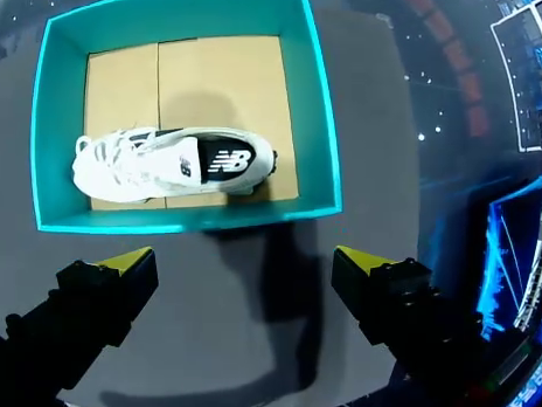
Query: closer one? the point at [312, 88] / the point at [336, 63]
Result: The point at [312, 88]
Query: closer one? the point at [233, 70] / the white shoe seen at [172, 161]
Result: The white shoe seen at [172, 161]
Query: closer one? the point at [130, 179] / the point at [153, 83]
Result: The point at [130, 179]
Query: closer one? the point at [313, 114] / the point at [451, 156]
Result: The point at [313, 114]
Query: Say how far the point at [130, 179] is from the white shoe seen at [172, 161]. Use cm.
Result: 6.5cm
Query: The point at [233, 70] and the point at [451, 156]: distance, in cm?
Result: 53.4cm
Query: Quick check: how far is the point at [336, 63] from the point at [153, 83], in cm?
Result: 33.0cm
